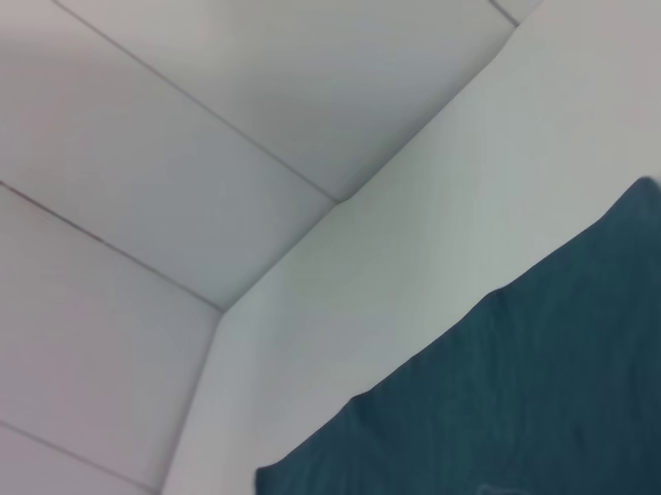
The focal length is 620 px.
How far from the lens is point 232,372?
1049 millimetres

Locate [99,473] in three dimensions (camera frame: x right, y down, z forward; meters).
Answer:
(-0.367, 0.349, 0.980)

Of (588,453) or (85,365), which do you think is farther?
(85,365)

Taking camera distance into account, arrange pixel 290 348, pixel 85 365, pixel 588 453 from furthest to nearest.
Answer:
pixel 85 365 > pixel 290 348 > pixel 588 453

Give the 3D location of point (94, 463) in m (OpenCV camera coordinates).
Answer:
(-0.376, 0.334, 0.983)

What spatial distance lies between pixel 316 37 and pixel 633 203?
0.55m

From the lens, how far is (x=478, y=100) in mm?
821

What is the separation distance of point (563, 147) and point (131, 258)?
0.88 meters

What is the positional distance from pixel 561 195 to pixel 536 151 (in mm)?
91

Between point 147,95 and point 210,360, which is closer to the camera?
point 147,95

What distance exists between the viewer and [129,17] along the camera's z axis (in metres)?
0.90

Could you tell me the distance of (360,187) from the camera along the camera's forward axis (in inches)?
40.84

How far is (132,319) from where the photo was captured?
1163 millimetres

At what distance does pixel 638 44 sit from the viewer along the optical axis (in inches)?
23.26

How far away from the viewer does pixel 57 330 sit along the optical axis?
1062 mm

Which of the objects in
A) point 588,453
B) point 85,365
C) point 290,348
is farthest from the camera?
point 85,365

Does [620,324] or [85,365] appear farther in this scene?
[85,365]

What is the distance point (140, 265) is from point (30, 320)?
0.793 feet

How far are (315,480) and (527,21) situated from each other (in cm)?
62.9

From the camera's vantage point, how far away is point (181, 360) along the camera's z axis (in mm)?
1180

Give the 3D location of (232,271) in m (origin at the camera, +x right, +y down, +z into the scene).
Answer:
(-0.201, 0.044, 1.214)

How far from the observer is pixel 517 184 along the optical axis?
63.1cm

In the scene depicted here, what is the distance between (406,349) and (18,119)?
0.79m
